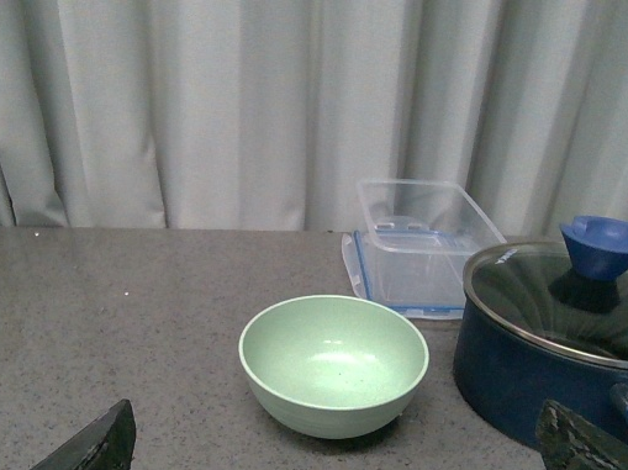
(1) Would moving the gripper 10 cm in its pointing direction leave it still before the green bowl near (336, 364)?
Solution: Yes.
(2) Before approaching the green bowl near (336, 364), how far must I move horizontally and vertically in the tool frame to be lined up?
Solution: 3.4 cm to the right and 18.5 cm down.
